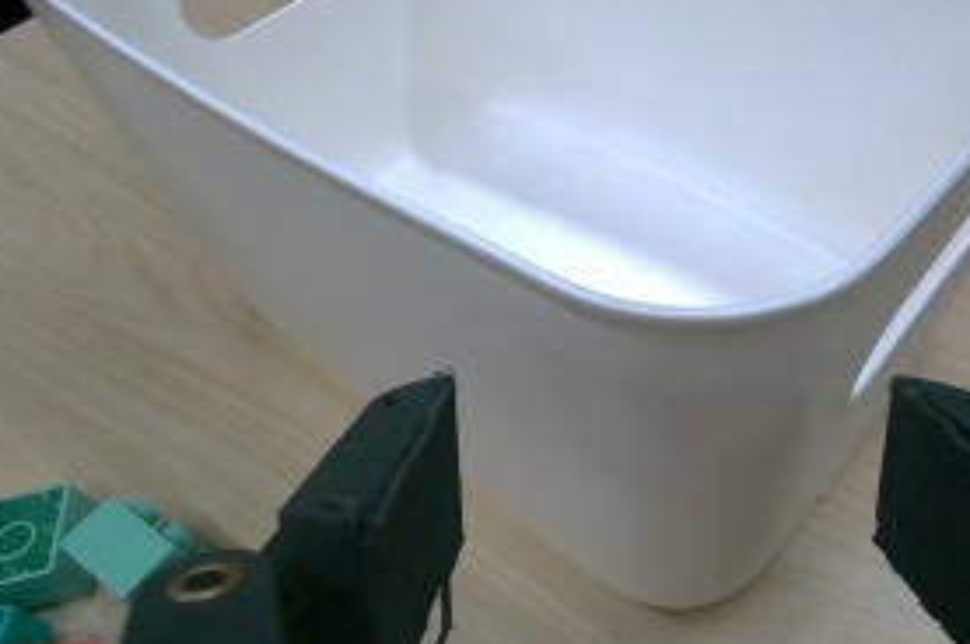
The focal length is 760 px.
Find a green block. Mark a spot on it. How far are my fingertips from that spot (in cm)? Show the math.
Where the fingertips would meet: pixel (663, 435), depth ≈ 11.2 cm
Green block: pixel (8, 572), depth ≈ 23.6 cm
Forward = object depth - fingertip depth = 23.6 - 11.2 = 12.4 cm
Right of the fingertips ≈ -19.5 cm
Down from the fingertips ≈ 5.2 cm
Straight-line distance = sqrt(forward^2 + right^2 + down^2) = sqrt(12.4^2 + (-19.5)^2 + 5.2^2) = 23.7 cm
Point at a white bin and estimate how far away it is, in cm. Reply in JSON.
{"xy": [607, 183], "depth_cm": 32.8}
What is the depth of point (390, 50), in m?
0.328
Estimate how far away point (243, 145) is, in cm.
16.6
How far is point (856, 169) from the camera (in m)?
0.281
